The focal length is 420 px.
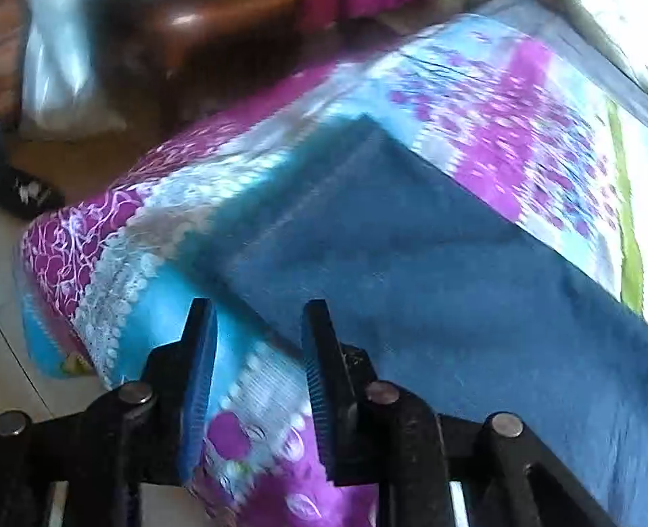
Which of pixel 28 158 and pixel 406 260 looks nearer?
pixel 406 260

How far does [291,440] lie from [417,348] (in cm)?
8.6

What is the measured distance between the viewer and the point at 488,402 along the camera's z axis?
224mm

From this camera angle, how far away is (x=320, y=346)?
9.6 centimetres

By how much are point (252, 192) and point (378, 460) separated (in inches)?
8.73

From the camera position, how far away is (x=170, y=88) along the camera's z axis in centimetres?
67.8

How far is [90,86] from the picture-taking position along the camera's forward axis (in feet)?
2.631

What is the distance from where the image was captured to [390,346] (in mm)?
228

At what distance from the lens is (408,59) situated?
48.6 cm

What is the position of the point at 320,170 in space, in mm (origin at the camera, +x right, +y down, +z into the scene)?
(-2, -65, 288)

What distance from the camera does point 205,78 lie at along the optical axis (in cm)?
72.2

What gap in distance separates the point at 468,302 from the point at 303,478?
147 millimetres

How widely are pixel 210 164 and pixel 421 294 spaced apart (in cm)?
16.7

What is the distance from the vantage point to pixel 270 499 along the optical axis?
192 millimetres

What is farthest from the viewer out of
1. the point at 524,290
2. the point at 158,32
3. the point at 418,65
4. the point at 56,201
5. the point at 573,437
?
the point at 56,201

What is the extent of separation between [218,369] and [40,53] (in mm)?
956

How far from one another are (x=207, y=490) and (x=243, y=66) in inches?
30.82

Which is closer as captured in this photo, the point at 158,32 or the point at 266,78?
the point at 158,32

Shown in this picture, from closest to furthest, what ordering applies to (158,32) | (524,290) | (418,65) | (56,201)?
(524,290), (418,65), (158,32), (56,201)

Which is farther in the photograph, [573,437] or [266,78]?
[266,78]

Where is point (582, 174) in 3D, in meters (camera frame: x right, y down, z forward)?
(0.328, -0.098, 0.437)

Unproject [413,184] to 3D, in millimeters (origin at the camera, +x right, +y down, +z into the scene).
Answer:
(68, -58, 303)

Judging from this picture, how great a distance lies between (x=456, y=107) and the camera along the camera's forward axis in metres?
0.437
